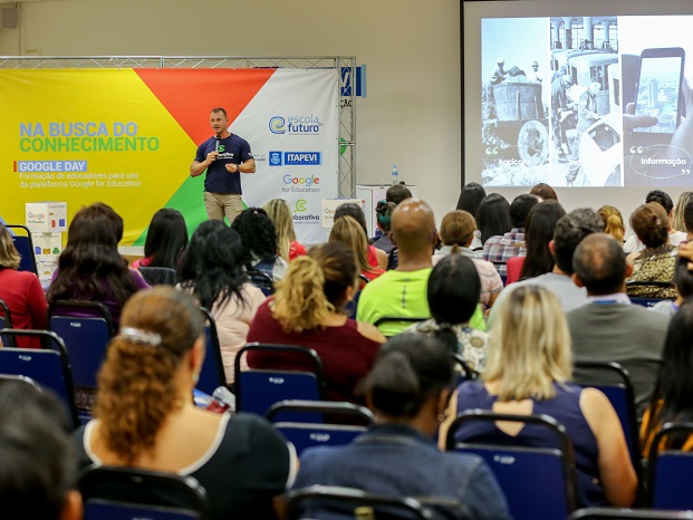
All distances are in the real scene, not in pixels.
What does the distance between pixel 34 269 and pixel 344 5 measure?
19.1 ft

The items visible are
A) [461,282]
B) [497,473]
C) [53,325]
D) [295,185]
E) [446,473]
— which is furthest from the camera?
[295,185]

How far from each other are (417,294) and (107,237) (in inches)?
61.2

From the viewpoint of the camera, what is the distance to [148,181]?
1147cm

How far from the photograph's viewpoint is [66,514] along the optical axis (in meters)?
1.41

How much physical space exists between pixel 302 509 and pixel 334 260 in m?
1.76

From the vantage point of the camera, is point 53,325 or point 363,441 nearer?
point 363,441

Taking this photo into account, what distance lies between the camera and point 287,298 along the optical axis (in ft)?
12.1

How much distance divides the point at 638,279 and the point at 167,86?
284 inches

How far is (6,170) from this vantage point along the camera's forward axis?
11540 millimetres

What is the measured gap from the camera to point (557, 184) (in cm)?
1184

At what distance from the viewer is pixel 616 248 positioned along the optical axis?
3.65 m

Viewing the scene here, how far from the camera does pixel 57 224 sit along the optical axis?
32.9ft

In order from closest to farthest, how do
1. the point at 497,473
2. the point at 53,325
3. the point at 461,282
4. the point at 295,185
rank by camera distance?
1. the point at 497,473
2. the point at 461,282
3. the point at 53,325
4. the point at 295,185

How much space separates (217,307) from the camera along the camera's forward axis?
458 cm

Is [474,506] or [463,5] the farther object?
[463,5]

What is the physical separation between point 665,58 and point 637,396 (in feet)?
29.0

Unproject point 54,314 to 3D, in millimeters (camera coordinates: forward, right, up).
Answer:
(4679, -1383, -256)

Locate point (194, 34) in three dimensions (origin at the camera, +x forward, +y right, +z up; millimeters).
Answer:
(13001, -1991, 2965)

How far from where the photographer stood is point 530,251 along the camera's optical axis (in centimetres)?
505

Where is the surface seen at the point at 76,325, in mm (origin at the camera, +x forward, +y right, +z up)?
(4420, -1206, -292)

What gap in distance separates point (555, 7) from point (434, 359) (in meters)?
10.1

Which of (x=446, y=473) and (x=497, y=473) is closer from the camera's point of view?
(x=446, y=473)
